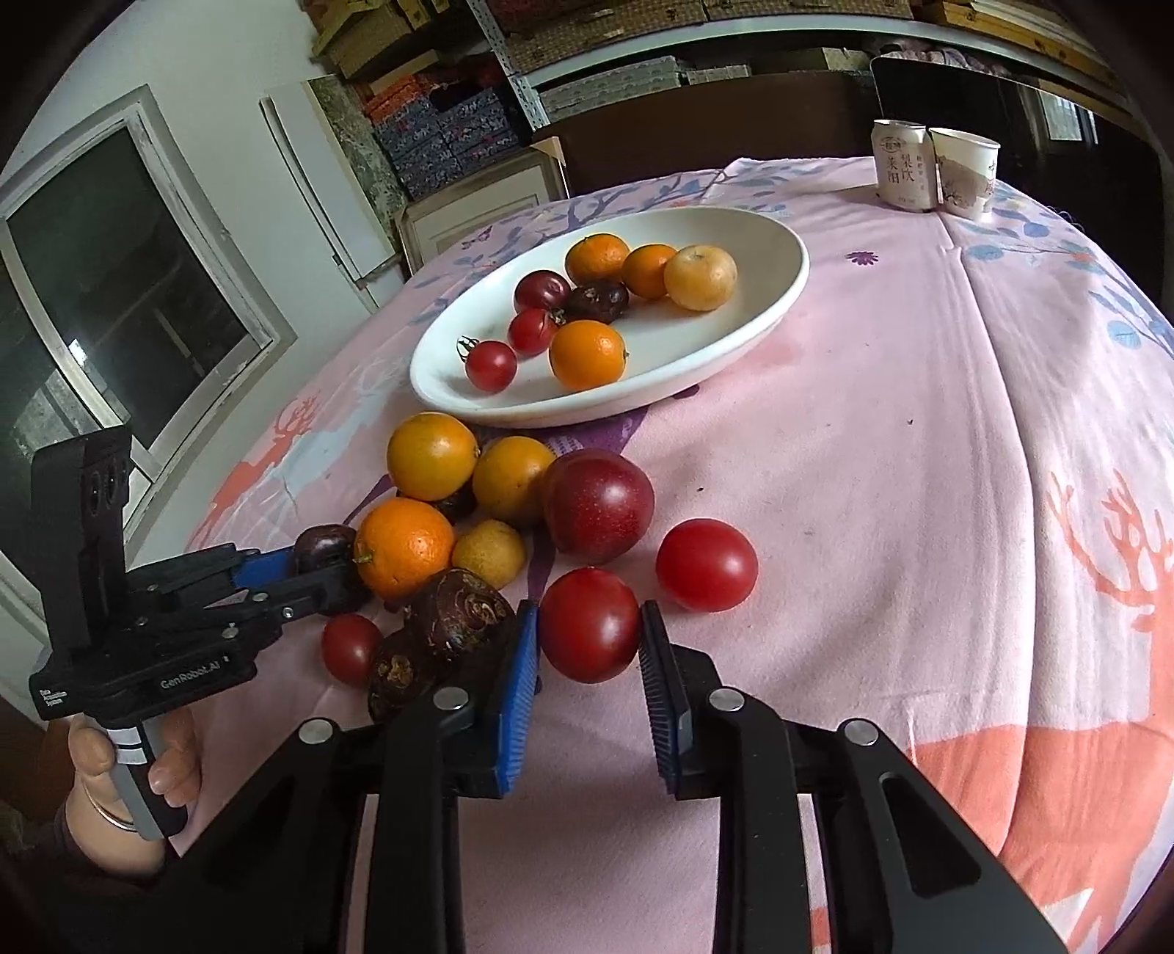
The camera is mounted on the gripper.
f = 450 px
Q1. Is the breadth of the red tomato seen at (x=706, y=564) smaller than 0.071 metres? Yes or no?
A1. Yes.

Q2. So how far is the can seen at (x=902, y=177) from the red tomato seen at (x=706, y=564)? Reply in plain English.
A2. My estimate is 0.424 metres.

Q3. Looking at this photo, what's the depth of the red tomato seen at (x=706, y=564)? Reply in plain English.
A3. It's about 0.127 metres away.

